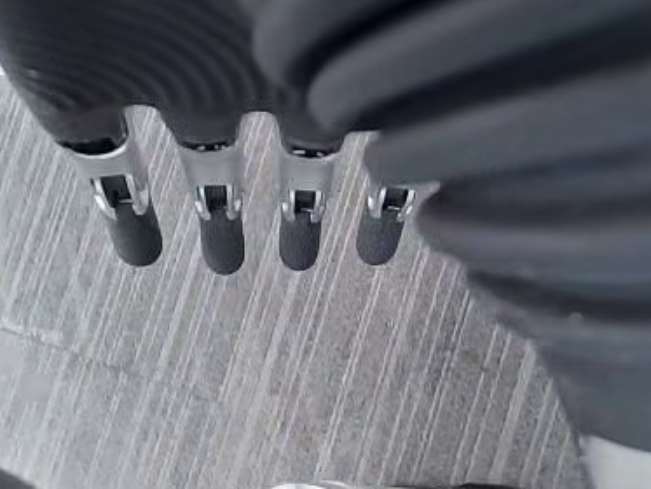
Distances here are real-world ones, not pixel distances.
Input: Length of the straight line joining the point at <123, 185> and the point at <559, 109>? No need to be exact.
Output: 4 inches.
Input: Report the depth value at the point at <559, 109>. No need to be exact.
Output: 2 inches.
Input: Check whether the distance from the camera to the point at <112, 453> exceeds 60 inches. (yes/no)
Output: No.
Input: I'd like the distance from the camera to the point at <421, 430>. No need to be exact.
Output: 21 inches.
